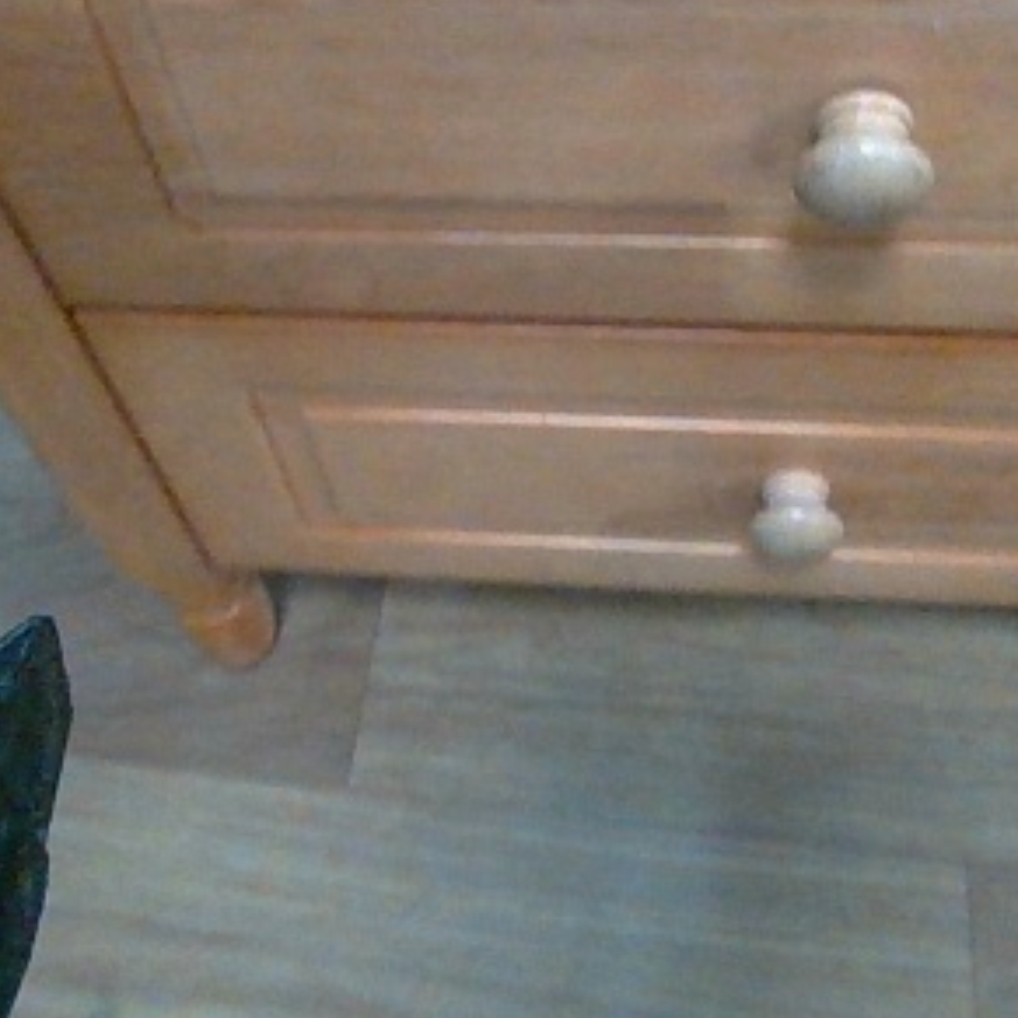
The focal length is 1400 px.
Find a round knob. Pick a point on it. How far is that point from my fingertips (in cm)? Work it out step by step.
Where the fingertips would meet: at (607, 655), depth ≈ 10.0 cm
Round knob: at (865, 176), depth ≈ 25.1 cm
Ahead = object depth − fingertip depth = 25.1 − 10.0 = 15.1 cm
Right of the fingertips ≈ 5.8 cm
Down from the fingertips ≈ -5.2 cm
Distance = √(ahead² + right² + down²) = √(15.1² + 5.8² + (-5.2)²) = 17.0 cm
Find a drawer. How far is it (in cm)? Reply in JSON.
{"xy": [998, 474], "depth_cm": 36.9}
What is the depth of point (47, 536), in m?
0.600
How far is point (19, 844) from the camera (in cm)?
9.0
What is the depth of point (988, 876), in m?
0.487
